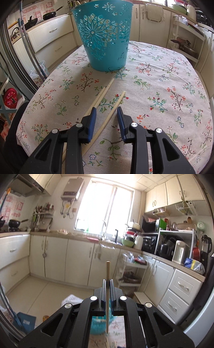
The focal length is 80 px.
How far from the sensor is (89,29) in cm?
11.2

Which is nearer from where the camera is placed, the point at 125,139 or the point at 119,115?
the point at 125,139

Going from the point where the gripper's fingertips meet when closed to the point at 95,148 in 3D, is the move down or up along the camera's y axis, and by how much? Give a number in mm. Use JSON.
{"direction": "down", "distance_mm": 45}

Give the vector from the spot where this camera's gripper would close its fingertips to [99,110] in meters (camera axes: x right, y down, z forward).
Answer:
(-0.014, -0.003, 0.002)

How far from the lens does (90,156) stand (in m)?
0.083

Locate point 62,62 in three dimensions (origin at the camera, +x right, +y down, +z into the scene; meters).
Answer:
(-0.155, -0.096, 0.249)

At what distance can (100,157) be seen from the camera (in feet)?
0.269

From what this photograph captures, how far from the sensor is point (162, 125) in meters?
0.099

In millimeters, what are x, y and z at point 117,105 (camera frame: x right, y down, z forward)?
(17, 26, 134)

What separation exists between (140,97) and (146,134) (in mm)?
81

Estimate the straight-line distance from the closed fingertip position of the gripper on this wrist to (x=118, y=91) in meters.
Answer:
0.046

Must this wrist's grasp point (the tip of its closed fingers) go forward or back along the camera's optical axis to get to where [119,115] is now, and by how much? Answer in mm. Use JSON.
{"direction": "back", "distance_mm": 30}

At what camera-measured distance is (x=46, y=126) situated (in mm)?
112

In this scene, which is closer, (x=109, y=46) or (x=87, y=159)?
(x=87, y=159)

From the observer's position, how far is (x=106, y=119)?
0.121 m

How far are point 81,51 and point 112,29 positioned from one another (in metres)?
0.208

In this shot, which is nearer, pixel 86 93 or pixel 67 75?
pixel 86 93

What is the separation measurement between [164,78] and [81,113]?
0.194 metres

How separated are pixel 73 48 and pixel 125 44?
1.480 meters

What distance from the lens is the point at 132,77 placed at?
0.566ft

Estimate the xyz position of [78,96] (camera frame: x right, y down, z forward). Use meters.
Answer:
(-0.056, 0.014, 0.153)

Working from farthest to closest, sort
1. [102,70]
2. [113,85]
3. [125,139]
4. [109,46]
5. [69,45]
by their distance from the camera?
1. [69,45]
2. [102,70]
3. [113,85]
4. [109,46]
5. [125,139]

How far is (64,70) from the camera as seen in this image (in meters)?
0.216

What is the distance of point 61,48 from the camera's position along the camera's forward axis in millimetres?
1065

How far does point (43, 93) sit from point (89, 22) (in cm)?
19.4

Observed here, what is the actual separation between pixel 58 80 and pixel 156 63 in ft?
0.910

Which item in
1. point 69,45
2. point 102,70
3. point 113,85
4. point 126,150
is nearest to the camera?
point 126,150
